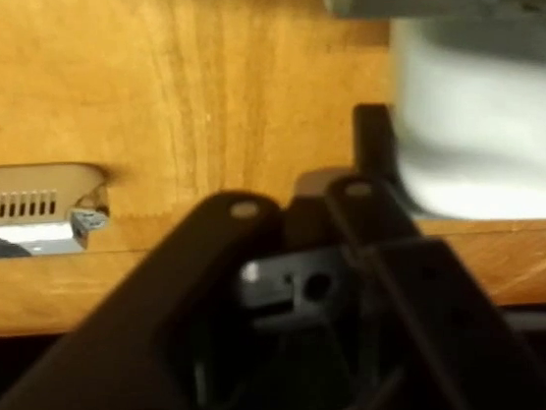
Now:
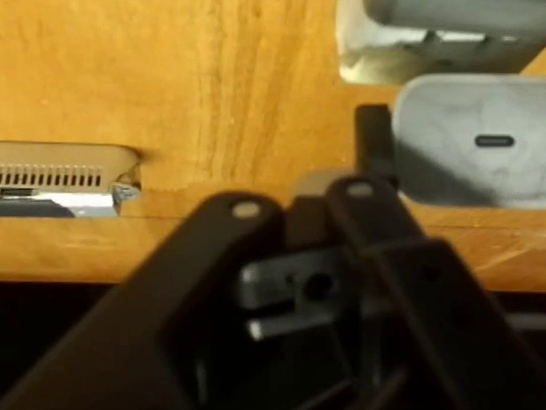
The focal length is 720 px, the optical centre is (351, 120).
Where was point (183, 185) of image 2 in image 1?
[166, 207]
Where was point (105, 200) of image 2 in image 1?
[63, 230]
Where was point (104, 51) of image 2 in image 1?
[21, 29]
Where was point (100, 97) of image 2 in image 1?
[35, 98]
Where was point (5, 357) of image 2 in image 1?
out of view
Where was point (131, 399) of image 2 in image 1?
on the gripper
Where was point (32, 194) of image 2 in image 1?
out of view
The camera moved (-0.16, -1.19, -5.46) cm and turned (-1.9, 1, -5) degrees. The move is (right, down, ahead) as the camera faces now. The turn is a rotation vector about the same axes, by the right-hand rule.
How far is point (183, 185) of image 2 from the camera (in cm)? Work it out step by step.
In image 1: (166, 207)
Lens distortion: small
Corrected for the turn = (166, 207) rotated by (1.9, -1, 5) degrees = (147, 166)
Shift in x = 147 - 183 = -36 px
Pixels from centre = 147 - 351 = -204 px
Depth = (focal length * move right - pixels from centre * move ahead) / shift = (720 * (-0.16) - (-204) * (-5.46)) / (-36) = (-115.2 - 1113.84) / (-36) = -1229.04 / (-36) = 34.1 cm
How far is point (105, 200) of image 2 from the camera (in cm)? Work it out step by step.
In image 1: (63, 230)
Lens distortion: small
Corrected for the turn = (63, 230) rotated by (1.9, -1, 5) degrees = (42, 180)
Shift in x = 42 - 105 = -63 px
Pixels from centre = 42 - 351 = -309 px
Depth = (focal length * move right - pixels from centre * move ahead) / shift = (720 * (-0.16) - (-309) * (-5.46)) / (-63) = (-115.2 - 1687.14) / (-63) = -1802.34 / (-63) = 28.6 cm
